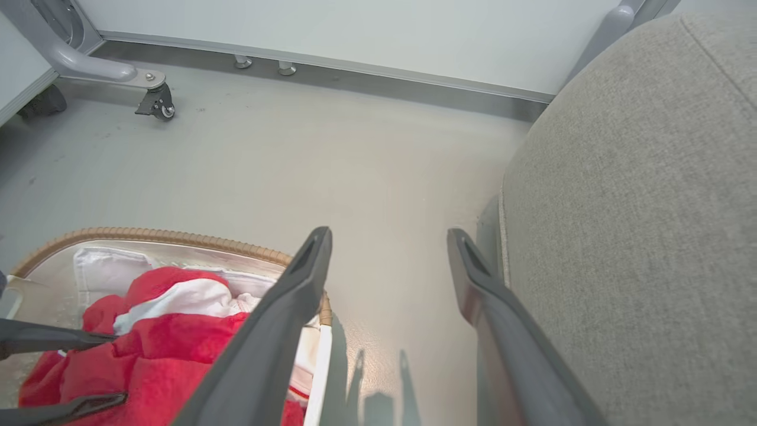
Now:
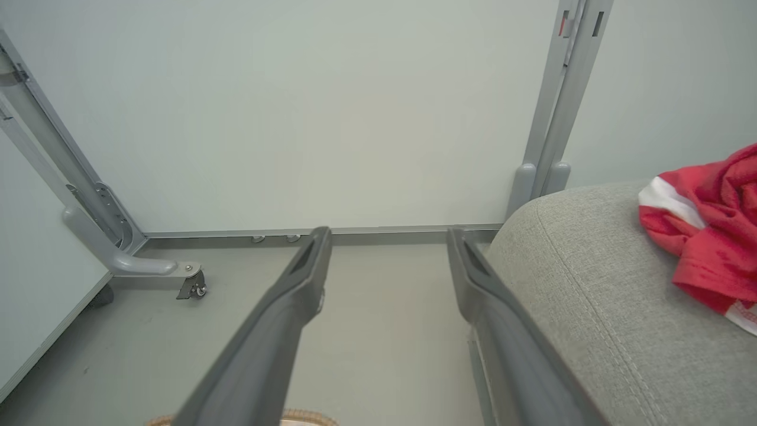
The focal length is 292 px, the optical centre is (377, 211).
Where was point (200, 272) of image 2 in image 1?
[164, 86]
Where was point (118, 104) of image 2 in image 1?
out of view
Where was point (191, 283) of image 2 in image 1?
[154, 97]
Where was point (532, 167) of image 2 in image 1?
[630, 12]
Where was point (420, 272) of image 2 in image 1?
[436, 137]
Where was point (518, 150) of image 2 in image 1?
out of view
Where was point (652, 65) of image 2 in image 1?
out of view
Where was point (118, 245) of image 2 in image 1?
[68, 41]
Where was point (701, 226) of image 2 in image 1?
out of view
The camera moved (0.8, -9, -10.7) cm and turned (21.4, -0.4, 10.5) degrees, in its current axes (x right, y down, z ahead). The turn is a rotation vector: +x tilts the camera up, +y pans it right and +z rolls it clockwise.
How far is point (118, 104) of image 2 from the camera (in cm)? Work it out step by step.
Same point in image 1: out of view, so can't triangulate
Depth ≈ 54.1 cm
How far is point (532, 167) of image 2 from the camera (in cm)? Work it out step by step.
Same point in image 1: (630, 12)
Lens distortion: too large to triangulate
Depth ≈ 57.4 cm
